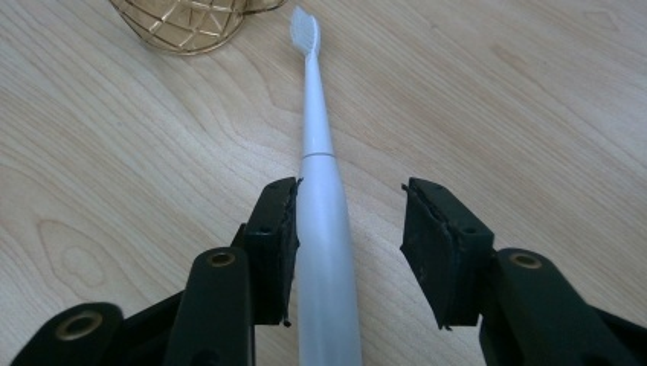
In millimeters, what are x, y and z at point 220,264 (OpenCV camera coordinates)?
(-21, 17, 68)

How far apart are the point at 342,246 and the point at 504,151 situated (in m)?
0.099

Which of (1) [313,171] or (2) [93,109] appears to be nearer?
(1) [313,171]

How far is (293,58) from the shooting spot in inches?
7.26

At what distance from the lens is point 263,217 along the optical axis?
7.7cm

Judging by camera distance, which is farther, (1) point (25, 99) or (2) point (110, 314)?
(1) point (25, 99)

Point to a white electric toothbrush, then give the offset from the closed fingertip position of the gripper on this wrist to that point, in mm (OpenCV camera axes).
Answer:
(316, 138), offset (-12, -28, 48)

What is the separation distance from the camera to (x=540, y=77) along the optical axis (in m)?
0.182

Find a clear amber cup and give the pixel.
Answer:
(179, 23)

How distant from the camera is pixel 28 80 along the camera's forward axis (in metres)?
0.179

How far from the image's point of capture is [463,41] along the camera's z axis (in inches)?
7.40

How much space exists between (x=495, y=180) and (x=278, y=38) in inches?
5.50

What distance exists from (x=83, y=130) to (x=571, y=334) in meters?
0.210

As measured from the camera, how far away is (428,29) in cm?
19.0

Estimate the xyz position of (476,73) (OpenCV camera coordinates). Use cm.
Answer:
(8.5, -6.0, 18.3)

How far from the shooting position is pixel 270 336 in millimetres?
146

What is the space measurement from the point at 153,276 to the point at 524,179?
18.6 cm

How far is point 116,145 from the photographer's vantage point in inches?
6.69

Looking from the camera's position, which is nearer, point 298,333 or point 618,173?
point 298,333
